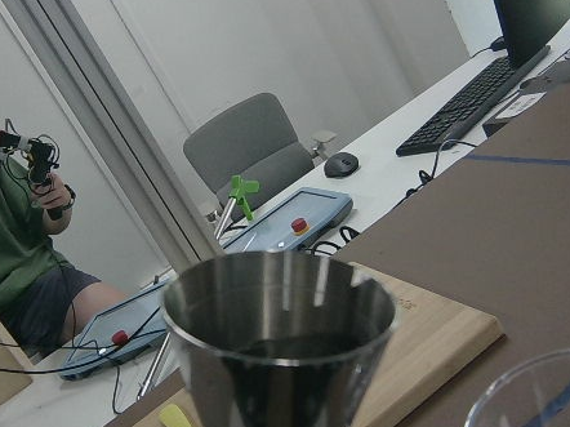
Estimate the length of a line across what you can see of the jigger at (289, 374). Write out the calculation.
True size ≈ 5.0 cm
Edges: (182, 374), (372, 374)
Size in pixels = 372 - 182 = 190 px
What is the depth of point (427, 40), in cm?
246.0
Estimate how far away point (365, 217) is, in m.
1.109
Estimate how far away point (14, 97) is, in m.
2.463
